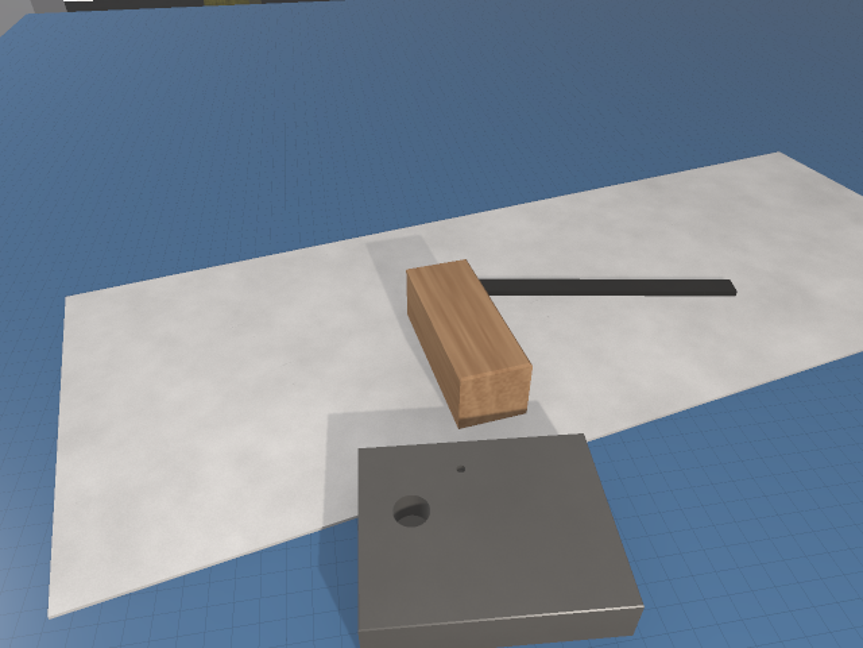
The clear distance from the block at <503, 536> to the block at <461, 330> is 2.7 cm.
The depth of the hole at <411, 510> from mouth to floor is 1.5 cm.
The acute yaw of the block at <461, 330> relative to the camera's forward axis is 17 degrees.
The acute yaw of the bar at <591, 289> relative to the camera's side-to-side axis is 0 degrees.
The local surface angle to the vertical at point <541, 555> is 90 degrees.
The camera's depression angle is 39 degrees.
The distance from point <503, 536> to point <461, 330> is 11.8 cm.
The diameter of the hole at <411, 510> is 1.6 cm.
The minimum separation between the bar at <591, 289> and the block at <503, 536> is 14.1 cm.
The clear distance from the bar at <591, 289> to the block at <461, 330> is 1.1 cm.
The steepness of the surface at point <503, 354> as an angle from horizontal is 0 degrees.
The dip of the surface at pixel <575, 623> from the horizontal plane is 90 degrees.
